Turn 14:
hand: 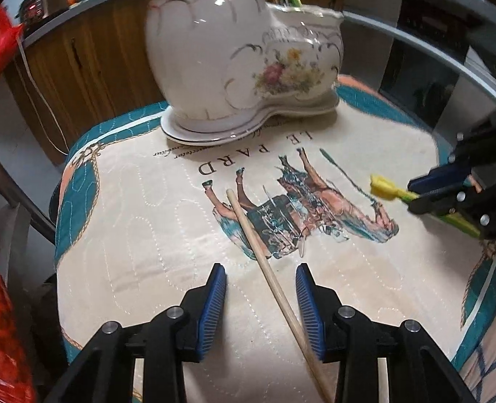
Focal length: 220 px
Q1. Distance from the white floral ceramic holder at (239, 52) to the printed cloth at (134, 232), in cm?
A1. Close to 14.0 centimetres.

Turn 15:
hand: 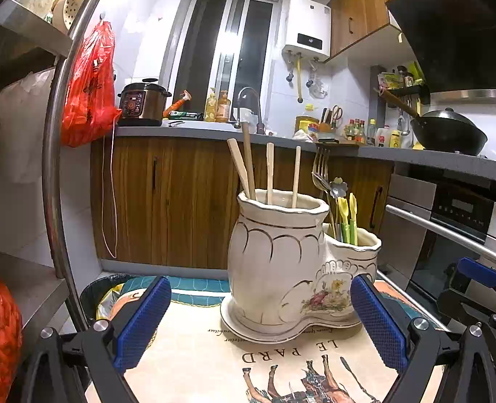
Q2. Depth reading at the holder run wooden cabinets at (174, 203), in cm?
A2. 103.8 centimetres.

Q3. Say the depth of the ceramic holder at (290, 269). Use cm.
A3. Looks like 17.3 centimetres.

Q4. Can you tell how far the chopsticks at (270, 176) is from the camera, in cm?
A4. About 24.3 centimetres.

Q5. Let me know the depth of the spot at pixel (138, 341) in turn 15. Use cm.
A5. It's roughly 6.8 centimetres from the lens.

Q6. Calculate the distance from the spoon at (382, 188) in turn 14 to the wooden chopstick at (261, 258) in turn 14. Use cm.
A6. Somewhere around 11.4 centimetres.

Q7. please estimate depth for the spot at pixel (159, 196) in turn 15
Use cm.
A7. Its depth is about 101.7 centimetres.

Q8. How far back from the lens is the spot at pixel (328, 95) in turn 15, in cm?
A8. Around 154.9 centimetres.

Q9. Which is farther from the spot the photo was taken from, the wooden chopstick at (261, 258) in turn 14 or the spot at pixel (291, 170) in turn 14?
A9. The spot at pixel (291, 170) in turn 14 sits farther back.

